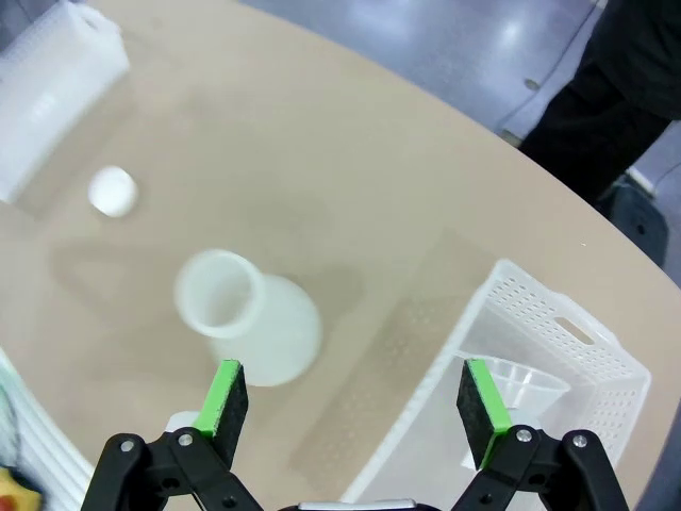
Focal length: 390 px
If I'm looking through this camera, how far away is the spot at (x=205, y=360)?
353 mm, roughly.
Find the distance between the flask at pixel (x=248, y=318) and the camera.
Roughly 203 mm from the viewpoint.
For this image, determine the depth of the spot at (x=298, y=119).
About 427 mm.
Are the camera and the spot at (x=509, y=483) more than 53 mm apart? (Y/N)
Y.
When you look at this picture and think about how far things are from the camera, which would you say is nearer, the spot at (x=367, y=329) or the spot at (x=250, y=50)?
the spot at (x=367, y=329)
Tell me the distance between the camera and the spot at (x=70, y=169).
402 mm from the camera.
